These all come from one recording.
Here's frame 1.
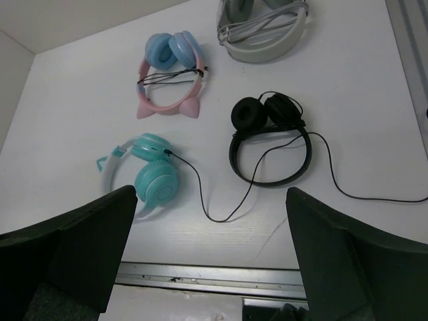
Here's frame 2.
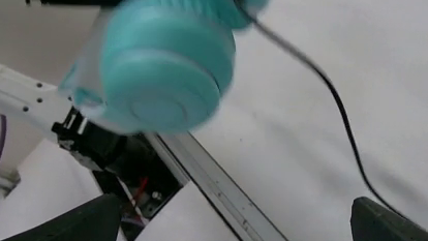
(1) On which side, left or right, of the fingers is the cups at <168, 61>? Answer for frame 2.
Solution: Left
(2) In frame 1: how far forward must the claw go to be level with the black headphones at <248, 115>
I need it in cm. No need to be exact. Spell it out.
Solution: Thirty centimetres
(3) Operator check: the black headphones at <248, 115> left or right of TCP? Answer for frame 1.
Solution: Right
